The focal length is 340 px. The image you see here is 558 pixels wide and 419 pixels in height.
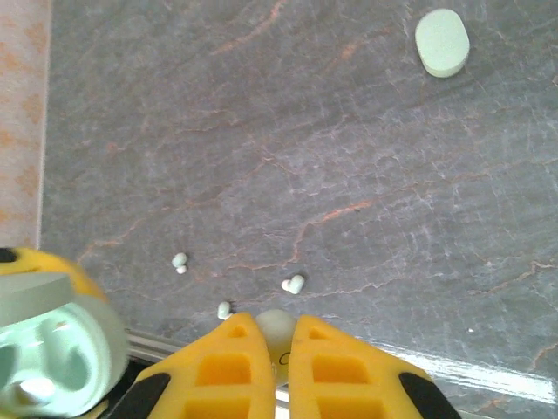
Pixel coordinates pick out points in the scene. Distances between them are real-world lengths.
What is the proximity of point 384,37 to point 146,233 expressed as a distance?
1.294 feet

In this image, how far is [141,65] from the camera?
1.661 feet

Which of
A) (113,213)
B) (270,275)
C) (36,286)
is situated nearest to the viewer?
(36,286)

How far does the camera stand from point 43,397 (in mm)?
113

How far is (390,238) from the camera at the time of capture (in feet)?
1.140

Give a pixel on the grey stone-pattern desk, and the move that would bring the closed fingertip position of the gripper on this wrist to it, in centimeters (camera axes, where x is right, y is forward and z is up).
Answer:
(349, 175), offset (7.1, 27.4, 6.9)

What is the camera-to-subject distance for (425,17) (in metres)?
0.317

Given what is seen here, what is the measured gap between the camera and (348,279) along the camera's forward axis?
364 millimetres

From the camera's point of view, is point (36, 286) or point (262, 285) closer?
point (36, 286)

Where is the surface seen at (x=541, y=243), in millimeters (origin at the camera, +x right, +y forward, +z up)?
(225, 293, -32)

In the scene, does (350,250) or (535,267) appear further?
(350,250)

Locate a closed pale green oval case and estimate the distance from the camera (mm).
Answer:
[442,42], 310 mm

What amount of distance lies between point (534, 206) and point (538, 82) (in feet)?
0.360

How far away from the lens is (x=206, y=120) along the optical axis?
0.452m

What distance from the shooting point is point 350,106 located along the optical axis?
0.369 meters

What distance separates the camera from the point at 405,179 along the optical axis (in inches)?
13.50

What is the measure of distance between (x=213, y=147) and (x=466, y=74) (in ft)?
0.974

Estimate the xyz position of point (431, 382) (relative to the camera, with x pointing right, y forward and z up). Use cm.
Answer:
(2.7, 6.1, -3.2)

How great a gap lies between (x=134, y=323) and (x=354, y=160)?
38.8 cm
